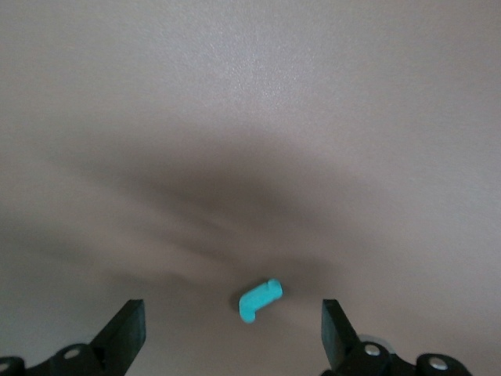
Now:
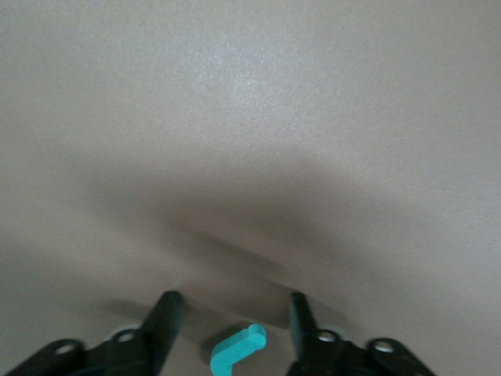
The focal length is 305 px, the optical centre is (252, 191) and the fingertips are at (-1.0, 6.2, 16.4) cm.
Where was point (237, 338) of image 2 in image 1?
[259, 289]
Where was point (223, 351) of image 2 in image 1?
[249, 298]
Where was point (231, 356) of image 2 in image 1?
[255, 302]
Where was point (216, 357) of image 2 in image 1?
[243, 303]
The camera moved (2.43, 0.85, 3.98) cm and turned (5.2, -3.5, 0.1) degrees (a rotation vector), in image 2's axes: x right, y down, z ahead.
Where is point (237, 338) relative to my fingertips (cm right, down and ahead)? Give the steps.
Same point in image 1: (259, 289)
Lens distortion: small
Without the rotation = (259, 289) rotated by (-5.2, 3.5, -0.1) degrees = (278, 321)
Shift in x = 278 − 237 = 41 px
Pixels from centre = 278 − 252 = 26 px
Depth = (focal length × move right − pixels from centre × move ahead) / shift = (305 × 2.43 − 26 × 3.98) / 41 = (741.15 − 103.48) / 41 = 637.67 / 41 = 15.6 cm
Right of the camera = (x − centre x) × depth / focal length = (237 − 252) × 15.6 / 305 = -0.8 cm
Down from the camera = (y − centre y) × depth / focal length = (338 − 191) × 15.6 / 305 = 7.5 cm
From the fingertips = (right, down, depth) − fingertips = (-0.8, 7.5, 15.6) − (-1.0, 6.2, 16.4) = (0.2, 1.3, -0.8) cm
If I closed now, would that point be between the fingertips? maybe
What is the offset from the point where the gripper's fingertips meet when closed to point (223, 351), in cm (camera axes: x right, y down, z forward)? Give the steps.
Same point in image 1: (249, 298)
Lens distortion: small
Without the rotation = (249, 298) rotated by (-5.2, 3.5, -0.1) degrees = (268, 330)
Shift in x = 268 − 223 = 45 px
Pixels from centre = 268 − 252 = 16 px
Depth = (focal length × move right − pixels from centre × move ahead) / shift = (305 × 2.43 − 16 × 3.98) / 45 = (741.15 − 63.68) / 45 = 677.47 / 45 = 15.1 cm
Right of the camera ≈ -1.5 cm
Down from the camera ≈ 8.1 cm
From the fingertips = (right, down, depth) − fingertips = (-1.5, 8.1, 15.1) − (-1.0, 6.2, 16.4) = (-0.5, 1.9, -1.3) cm
If I closed now, would that point be between the fingertips? maybe
